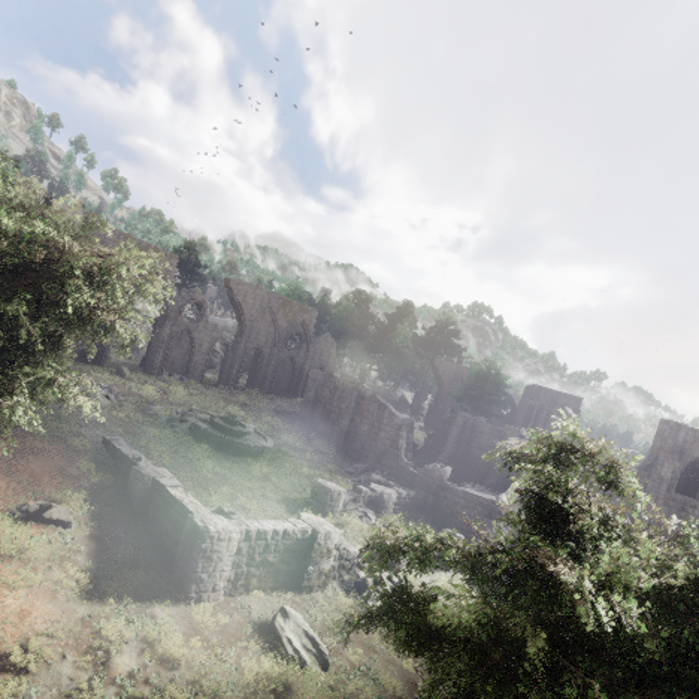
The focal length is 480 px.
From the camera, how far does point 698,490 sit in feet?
113

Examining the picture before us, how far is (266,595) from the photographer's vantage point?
16.0 m

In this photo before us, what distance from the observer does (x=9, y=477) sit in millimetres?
16025

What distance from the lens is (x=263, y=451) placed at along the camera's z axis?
94.9ft

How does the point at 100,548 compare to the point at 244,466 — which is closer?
the point at 100,548

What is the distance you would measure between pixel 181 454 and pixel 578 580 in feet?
72.4

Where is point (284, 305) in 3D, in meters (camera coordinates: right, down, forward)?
(-6.42, -4.02, 46.95)

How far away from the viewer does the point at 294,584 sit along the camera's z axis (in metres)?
17.0

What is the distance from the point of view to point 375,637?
16067 mm

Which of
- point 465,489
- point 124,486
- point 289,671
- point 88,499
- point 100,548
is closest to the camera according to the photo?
point 289,671

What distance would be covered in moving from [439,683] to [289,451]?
24.4 m

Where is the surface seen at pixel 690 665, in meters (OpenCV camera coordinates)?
(4.49, 4.19, 6.08)

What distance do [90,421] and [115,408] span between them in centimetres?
356

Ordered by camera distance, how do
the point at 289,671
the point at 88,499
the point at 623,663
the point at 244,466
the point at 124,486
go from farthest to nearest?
the point at 244,466
the point at 124,486
the point at 88,499
the point at 289,671
the point at 623,663

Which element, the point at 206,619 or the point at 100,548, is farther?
the point at 100,548

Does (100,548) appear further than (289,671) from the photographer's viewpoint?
Yes

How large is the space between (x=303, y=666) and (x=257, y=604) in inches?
113

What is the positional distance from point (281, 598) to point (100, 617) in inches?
249

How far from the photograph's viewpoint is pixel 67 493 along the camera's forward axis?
16011mm

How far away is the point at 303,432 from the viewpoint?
38.3 meters

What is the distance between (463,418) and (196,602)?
30.9 m

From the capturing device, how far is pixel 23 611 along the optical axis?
10973 mm

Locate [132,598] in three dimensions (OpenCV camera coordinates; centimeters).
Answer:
(-635, 728, 1305)
